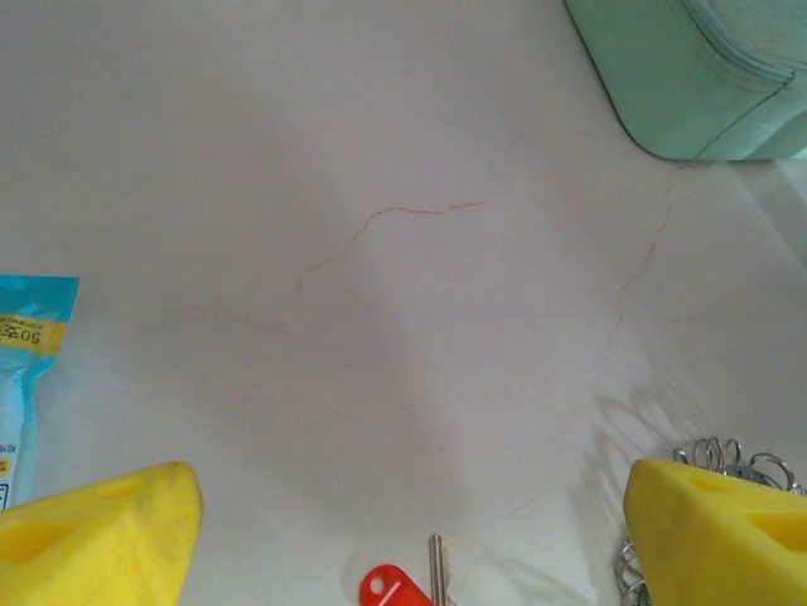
what depth is the pale green case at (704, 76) at
Round it.
Answer: 31 centimeters
remaining fingertip advance to the red key? Round it.
Answer: 6 centimeters
Q: how far are the fingertips from the blue-white packet? Round it.
Answer: 18 centimeters
For alignment with the pale green case, would you move the gripper left or right?
Answer: Right
Tell me the up/down offset of the red key relative to the end effector's line of sight in the wrist image. Round it.
Answer: Down by 12 centimeters
Tell me the sideways distance I'd have to cover to line up with the red key. Round it.
Answer: Left by 1 centimeter
Which one, up or down in the camera frame, makes the tool point straight at the pale green case?
Answer: Up
